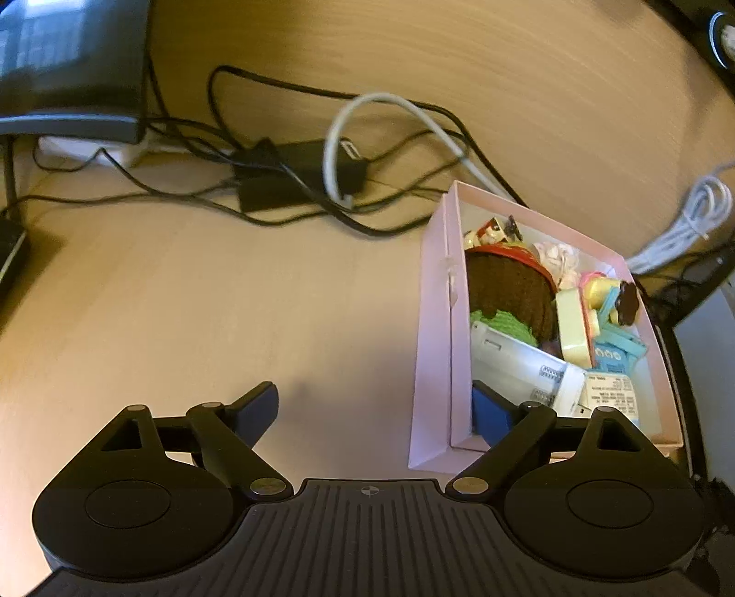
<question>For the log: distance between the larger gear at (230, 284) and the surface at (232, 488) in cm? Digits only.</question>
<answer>Not found</answer>
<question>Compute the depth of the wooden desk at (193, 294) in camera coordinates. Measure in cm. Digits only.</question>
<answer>20.9</answer>
